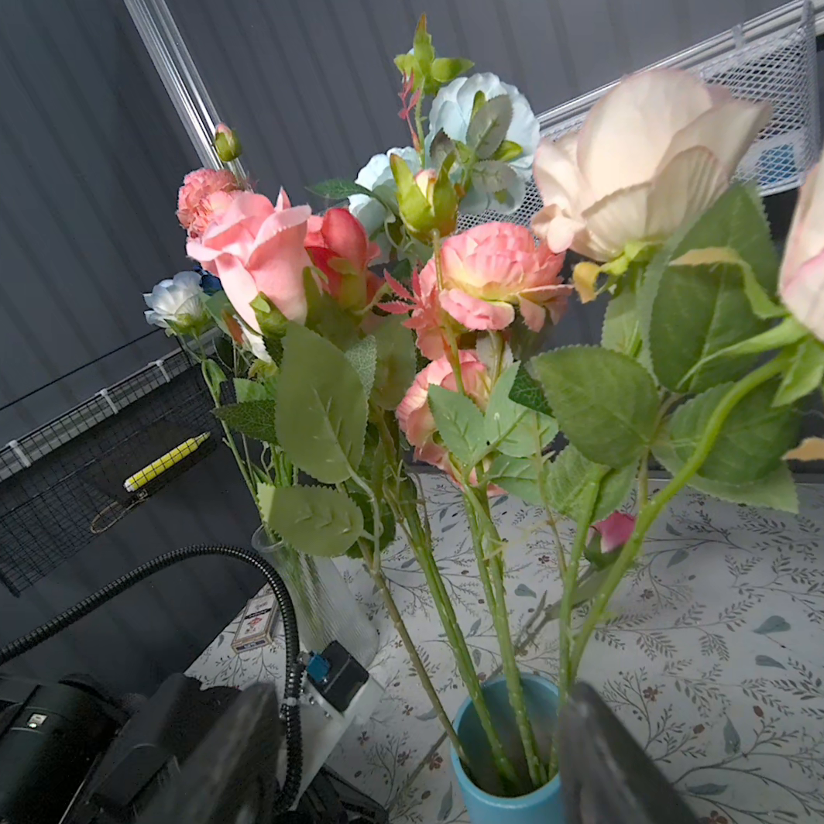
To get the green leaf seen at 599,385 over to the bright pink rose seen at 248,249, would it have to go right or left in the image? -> left
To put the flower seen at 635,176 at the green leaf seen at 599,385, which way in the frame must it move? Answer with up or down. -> down
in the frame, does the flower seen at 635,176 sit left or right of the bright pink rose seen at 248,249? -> right
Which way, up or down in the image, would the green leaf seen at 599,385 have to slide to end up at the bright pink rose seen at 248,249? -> up
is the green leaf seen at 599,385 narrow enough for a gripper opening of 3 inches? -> Yes.
